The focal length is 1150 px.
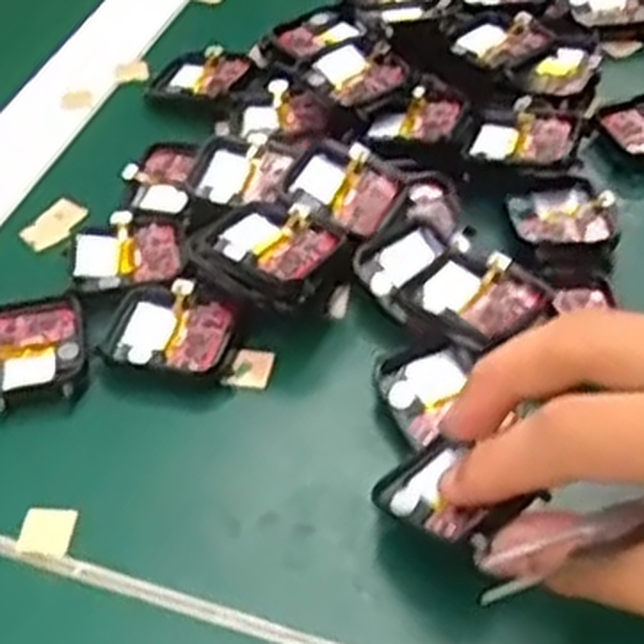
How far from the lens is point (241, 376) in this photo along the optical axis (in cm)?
38.6

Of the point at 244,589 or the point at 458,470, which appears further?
the point at 244,589

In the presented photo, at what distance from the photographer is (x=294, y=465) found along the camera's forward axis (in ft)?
1.245

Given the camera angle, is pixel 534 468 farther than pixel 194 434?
No

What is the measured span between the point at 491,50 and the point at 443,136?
6.5cm

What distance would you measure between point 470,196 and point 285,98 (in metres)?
0.098

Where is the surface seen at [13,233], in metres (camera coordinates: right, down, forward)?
(-0.121, -0.034, 0.445)

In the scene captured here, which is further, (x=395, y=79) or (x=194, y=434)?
(x=395, y=79)

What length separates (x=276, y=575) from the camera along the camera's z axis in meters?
0.368

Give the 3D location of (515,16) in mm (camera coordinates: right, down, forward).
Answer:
(80, -128, 485)

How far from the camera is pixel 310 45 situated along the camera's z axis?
501mm

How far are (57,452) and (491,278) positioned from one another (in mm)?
154

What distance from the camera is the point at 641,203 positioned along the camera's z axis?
1.453 ft

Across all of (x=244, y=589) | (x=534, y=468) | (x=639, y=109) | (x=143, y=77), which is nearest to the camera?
(x=534, y=468)

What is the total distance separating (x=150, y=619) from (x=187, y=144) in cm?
21.0

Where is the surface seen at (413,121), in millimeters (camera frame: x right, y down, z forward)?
(36, -79, 453)

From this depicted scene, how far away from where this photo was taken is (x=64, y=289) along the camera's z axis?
15.97 inches

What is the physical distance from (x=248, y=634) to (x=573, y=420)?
0.108 metres

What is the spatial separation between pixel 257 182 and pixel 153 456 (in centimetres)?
11.9

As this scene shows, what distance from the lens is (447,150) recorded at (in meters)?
0.438

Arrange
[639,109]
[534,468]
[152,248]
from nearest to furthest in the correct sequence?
[534,468] → [152,248] → [639,109]

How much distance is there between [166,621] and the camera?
32.1 cm

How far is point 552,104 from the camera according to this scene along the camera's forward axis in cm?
46.2
